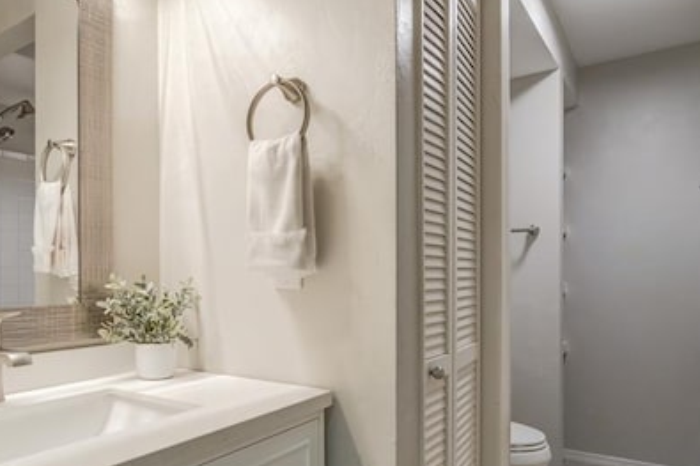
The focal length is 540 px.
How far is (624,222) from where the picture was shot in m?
3.30

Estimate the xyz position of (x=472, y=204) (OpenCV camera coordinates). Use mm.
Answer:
(375, -83, 1737)

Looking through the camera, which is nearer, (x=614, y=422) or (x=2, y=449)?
(x=2, y=449)

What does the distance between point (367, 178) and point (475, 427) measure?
0.96m

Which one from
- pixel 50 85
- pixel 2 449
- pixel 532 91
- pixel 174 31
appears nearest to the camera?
pixel 2 449

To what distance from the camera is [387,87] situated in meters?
1.22

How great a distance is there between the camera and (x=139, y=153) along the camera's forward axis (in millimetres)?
1561

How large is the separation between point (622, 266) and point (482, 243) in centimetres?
189

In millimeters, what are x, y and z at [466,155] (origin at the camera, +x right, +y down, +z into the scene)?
(350, -233, 1709)

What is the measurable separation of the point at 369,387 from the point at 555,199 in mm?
2001

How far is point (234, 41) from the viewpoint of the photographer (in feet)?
4.82

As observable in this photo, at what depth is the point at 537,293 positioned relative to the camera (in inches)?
113

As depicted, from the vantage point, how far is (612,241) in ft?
10.9

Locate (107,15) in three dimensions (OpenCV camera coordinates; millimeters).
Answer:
(-681, -605, 1493)

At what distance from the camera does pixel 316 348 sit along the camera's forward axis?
1.27 m

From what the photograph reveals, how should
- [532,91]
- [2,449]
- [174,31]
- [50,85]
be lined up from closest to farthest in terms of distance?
[2,449] → [50,85] → [174,31] → [532,91]

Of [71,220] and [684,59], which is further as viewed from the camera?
[684,59]

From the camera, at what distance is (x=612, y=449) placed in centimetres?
325

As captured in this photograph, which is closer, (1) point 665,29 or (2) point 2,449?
(2) point 2,449

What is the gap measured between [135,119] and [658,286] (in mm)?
2941

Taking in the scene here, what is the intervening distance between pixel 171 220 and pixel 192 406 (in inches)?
25.8

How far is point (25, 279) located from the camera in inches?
49.7

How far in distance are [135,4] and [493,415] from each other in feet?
5.53
